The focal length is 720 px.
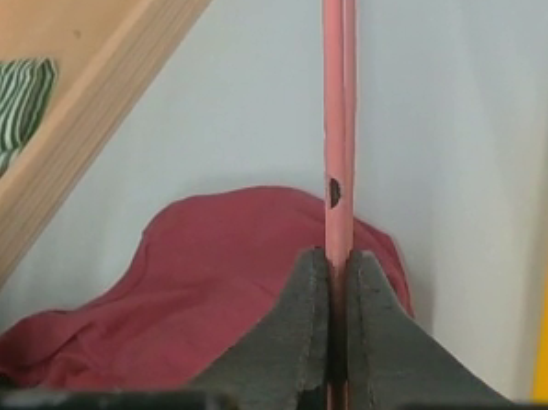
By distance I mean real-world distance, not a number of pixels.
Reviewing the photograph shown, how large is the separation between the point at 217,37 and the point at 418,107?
0.629ft

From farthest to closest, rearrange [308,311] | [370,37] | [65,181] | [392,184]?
[65,181], [370,37], [392,184], [308,311]

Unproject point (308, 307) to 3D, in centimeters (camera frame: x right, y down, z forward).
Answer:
(0.5, 1.5, 10.7)

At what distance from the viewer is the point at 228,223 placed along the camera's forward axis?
1.669 ft

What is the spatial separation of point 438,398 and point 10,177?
0.527 m

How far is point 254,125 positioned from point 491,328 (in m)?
0.236

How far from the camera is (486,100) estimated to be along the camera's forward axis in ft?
1.618

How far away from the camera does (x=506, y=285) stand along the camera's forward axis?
0.440 meters

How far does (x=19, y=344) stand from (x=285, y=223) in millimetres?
197

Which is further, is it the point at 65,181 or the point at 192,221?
the point at 65,181

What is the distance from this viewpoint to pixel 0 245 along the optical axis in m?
0.567

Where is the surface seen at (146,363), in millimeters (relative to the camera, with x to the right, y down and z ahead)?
(-76, 95, 448)

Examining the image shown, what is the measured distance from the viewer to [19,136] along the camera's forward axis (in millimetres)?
617

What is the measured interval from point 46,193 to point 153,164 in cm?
8.5

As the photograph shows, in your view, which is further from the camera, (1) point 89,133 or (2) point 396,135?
(1) point 89,133

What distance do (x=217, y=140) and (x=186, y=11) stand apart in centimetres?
12.5

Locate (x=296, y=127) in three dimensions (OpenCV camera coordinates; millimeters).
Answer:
(18, -59, 543)

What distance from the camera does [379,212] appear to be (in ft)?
1.610

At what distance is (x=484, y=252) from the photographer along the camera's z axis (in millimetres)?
453

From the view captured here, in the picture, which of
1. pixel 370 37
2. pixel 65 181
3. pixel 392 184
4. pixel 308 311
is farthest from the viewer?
pixel 65 181

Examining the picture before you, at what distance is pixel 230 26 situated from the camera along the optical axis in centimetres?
60.7

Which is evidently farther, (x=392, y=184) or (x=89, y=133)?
(x=89, y=133)

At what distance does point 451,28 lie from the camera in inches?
20.73
